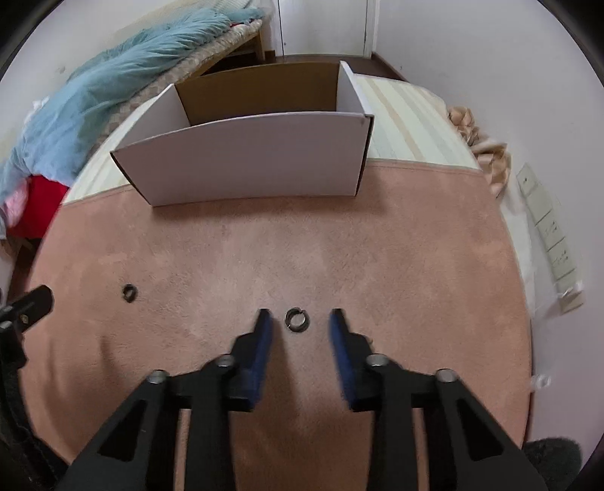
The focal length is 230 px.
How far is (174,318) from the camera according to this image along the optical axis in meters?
0.13

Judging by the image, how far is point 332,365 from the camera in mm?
117

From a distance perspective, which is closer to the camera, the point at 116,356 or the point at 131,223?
the point at 116,356

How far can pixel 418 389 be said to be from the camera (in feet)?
0.21

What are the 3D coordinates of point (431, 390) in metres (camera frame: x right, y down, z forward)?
(0.046, 0.047, 0.062)

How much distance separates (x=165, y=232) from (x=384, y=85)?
0.37 metres

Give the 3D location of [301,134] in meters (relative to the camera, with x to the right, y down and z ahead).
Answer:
(0.001, -0.070, 0.121)

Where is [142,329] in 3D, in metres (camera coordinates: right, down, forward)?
(-0.109, 0.050, 0.128)

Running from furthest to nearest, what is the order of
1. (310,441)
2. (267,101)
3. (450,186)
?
(267,101) > (450,186) > (310,441)

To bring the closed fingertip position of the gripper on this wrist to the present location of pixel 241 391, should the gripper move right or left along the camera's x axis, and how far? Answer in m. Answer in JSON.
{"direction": "left", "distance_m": 0.021}

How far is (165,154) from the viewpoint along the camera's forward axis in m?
0.13

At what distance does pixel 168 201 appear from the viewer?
17.2 cm

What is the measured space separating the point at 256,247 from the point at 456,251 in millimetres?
145

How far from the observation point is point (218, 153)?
131 millimetres

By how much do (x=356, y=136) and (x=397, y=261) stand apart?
8.3 cm

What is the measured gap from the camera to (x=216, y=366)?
0.242 feet

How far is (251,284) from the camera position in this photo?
14.1 centimetres

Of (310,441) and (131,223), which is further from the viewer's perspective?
(131,223)

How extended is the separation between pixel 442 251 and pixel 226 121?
0.541 ft

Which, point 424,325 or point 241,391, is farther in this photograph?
point 424,325

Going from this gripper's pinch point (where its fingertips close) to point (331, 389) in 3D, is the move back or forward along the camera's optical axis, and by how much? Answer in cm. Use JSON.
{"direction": "back", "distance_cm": 1.8}

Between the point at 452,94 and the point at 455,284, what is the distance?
113.9 cm

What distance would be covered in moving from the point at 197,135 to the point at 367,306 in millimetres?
145

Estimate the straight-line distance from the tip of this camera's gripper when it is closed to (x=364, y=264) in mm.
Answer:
53

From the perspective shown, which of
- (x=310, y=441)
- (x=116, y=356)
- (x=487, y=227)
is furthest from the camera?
(x=487, y=227)

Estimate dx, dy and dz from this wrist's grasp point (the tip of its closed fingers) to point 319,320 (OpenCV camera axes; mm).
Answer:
(10, 0, 0)

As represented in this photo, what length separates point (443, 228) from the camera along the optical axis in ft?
0.51
